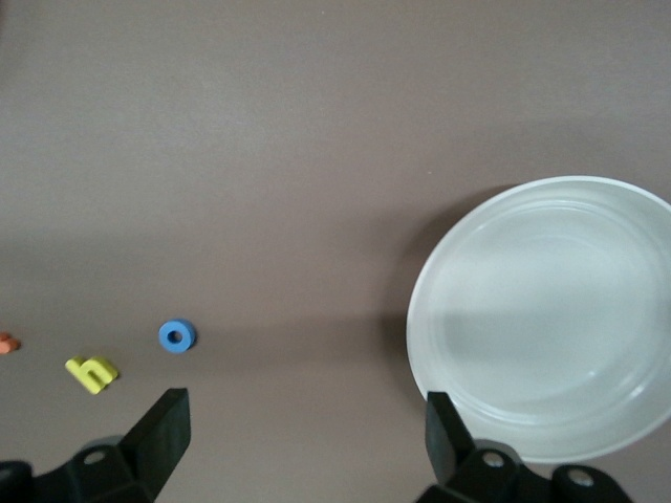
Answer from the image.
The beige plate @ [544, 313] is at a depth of 28.3 centimeters.
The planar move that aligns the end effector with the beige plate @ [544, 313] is 15.7 centimeters right and 0.3 centimeters up.
